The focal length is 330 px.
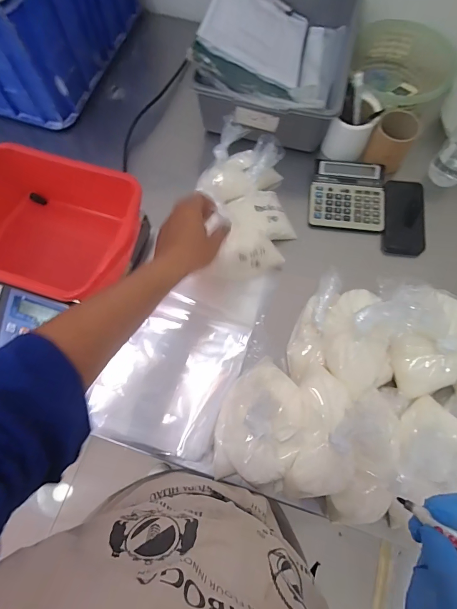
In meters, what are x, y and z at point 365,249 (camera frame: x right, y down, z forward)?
(0.280, -0.110, 0.695)

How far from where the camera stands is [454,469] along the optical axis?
0.38 metres

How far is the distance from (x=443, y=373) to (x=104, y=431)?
53.8 cm

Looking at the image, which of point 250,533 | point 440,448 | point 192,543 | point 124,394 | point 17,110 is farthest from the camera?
point 17,110

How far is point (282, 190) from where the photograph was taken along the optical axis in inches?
29.30

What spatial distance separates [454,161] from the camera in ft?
2.39

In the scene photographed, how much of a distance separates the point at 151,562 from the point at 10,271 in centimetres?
55.6

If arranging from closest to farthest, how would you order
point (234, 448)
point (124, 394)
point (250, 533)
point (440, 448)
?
1. point (250, 533)
2. point (440, 448)
3. point (234, 448)
4. point (124, 394)

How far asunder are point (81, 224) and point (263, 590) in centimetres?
66.4

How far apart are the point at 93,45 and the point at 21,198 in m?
0.50

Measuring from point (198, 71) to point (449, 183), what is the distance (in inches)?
23.08

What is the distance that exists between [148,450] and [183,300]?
26.8 centimetres

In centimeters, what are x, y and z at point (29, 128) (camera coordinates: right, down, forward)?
(-50.2, -43.8, 87.3)

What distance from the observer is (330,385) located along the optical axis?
0.48 m

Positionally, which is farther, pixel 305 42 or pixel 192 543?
pixel 305 42

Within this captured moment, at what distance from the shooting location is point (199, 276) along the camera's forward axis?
2.019ft

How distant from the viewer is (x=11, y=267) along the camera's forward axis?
1.994 feet

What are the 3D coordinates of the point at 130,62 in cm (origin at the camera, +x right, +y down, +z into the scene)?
(-26.3, -64.1, 93.8)

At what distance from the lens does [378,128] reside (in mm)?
710

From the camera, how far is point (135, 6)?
99.0 cm

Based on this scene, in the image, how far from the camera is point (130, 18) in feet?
3.18

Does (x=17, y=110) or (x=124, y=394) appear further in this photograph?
(x=17, y=110)

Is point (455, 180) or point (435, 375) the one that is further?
point (455, 180)
